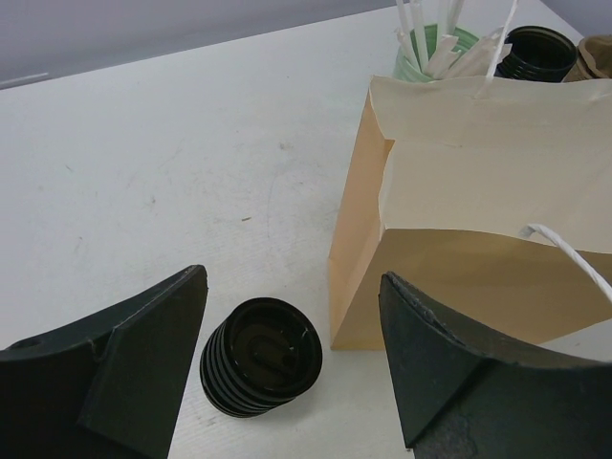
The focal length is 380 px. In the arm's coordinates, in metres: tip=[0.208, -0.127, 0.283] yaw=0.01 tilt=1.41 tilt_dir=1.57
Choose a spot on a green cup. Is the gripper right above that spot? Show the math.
Green cup: at (404, 72)
Where the gripper would land: (289, 368)
Offset right in the picture ≈ 0.116 m
Offset up in the picture ≈ 0.297 m
Picture right, in the arm's axes = (cos(yaw), sin(yaw)) = (cos(0.01), sin(0.01)) = (1.000, 0.010)
Picture up, in the arm's axes = (-sin(yaw), cos(yaw)) = (-0.010, 1.000)
Move = offset right × picture right + offset up × picture up = 0.116 × (1.000, 0.010) + 0.297 × (-0.010, 1.000) = (0.113, 0.298) m
New position = tip + move = (0.208, -0.127) + (0.113, 0.298) = (0.321, 0.171) m
Distance to move = √(0.113² + 0.298²) = 0.319 m
Lined up (within 0.02 m)? 0.319 ≥ 0.02, so no
